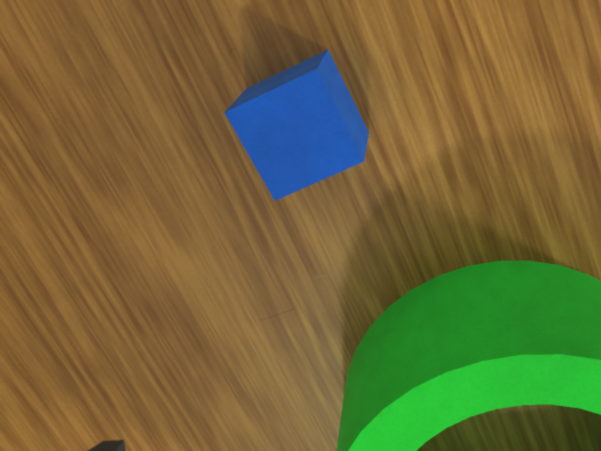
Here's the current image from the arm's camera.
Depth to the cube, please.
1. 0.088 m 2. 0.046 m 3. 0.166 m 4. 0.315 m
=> 3. 0.166 m
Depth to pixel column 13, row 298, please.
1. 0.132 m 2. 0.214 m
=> 2. 0.214 m
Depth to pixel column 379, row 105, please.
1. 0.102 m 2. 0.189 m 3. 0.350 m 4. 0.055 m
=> 2. 0.189 m
